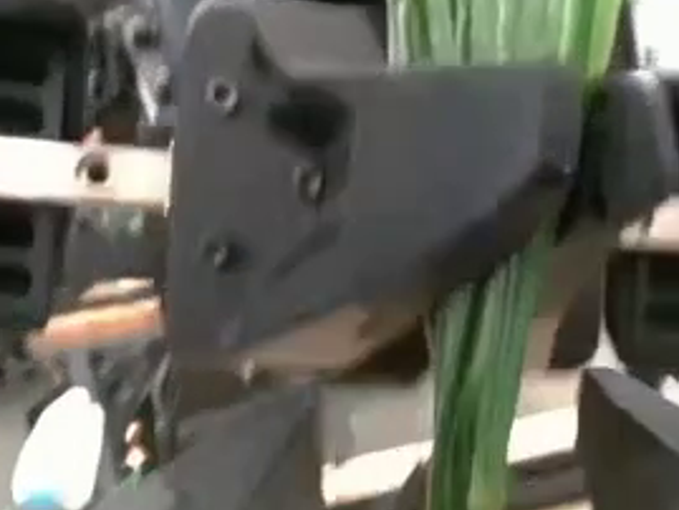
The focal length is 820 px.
> Compute the depth of the spot at column 299, row 309 in camera coordinates. Give it in cm.
11.0
> Determine the distance from the spot at column 205, row 503 to the spot at column 657, row 268. Give it in cm.
12.4
> Which sits further from the lens, the spot at column 546, row 453 or the spot at column 273, row 463?
spot at column 546, row 453
> The spot at column 657, row 268 vs the spot at column 205, row 503: is the first one farther from the camera?
yes
> Could you tell me how far apart the spot at column 546, row 453 and the spot at column 273, row 463 really are (cm)?
70.7
> Between the spot at column 190, row 180 and the spot at column 445, row 198, which is nearer the lens?
spot at column 445, row 198
